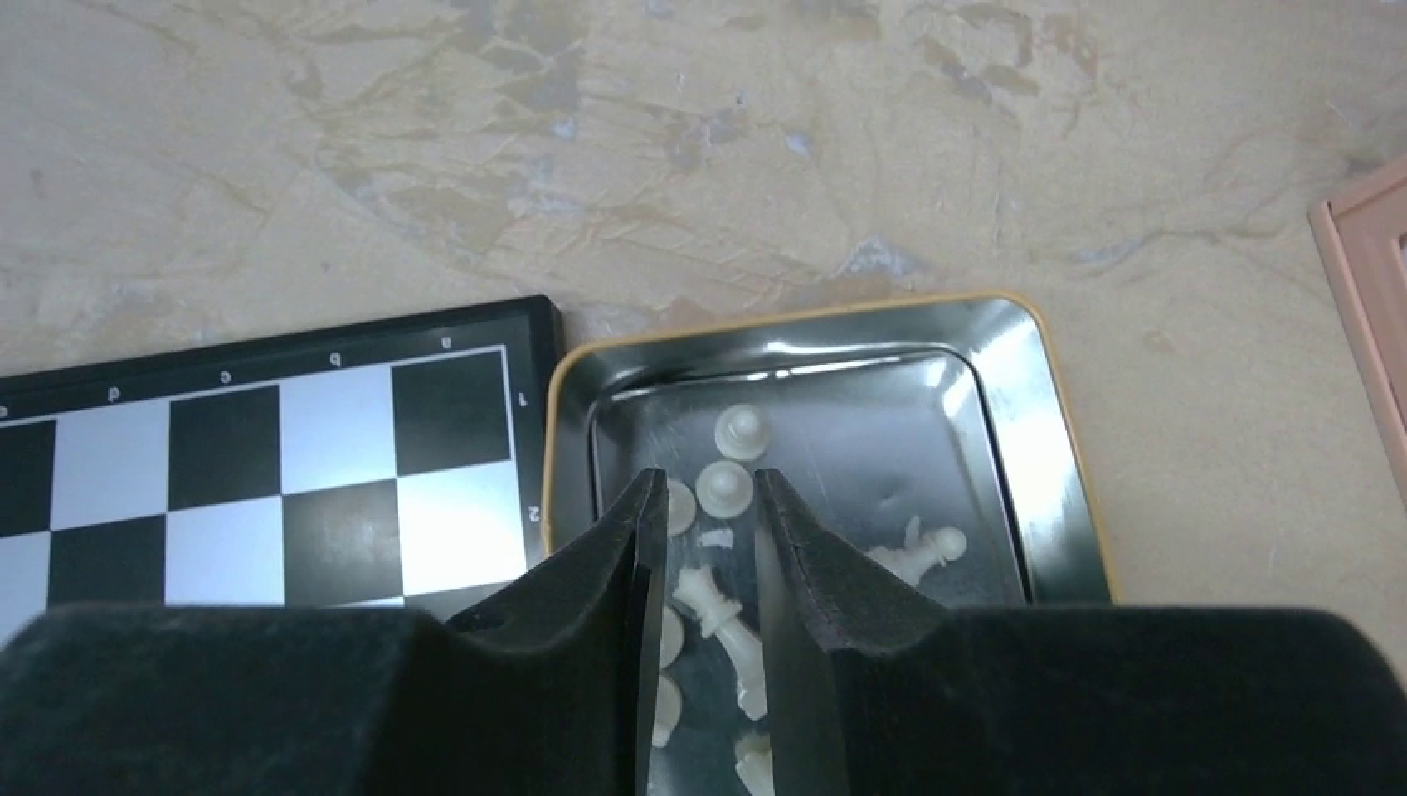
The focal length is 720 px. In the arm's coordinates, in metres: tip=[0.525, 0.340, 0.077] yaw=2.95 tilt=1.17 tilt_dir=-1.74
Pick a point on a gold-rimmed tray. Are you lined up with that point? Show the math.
Gold-rimmed tray: pixel (1062, 450)
Going straight down, the gripper lands at: (720, 515)
Gap right in the picture ≈ 0.078 m
Gap up in the picture ≈ 0.009 m
Picture right, in the arm's axes = (cos(yaw), sin(yaw)) = (cos(2.95), sin(2.95)) = (-0.982, 0.190)
Picture up, in the arm's axes = (-sin(yaw), cos(yaw)) = (-0.190, -0.982)
Move = gap right · picture right + gap up · picture up = 0.078 · (-0.982, 0.190) + 0.009 · (-0.190, -0.982) = (-0.078, 0.006) m
New position = tip + move = (0.525, 0.340) + (-0.078, 0.006) = (0.447, 0.346) m
Distance to move = √((-0.078)² + 0.006²) = 0.078 m
Lined up (within 0.02 m)? 0.078 ≥ 0.02, so no
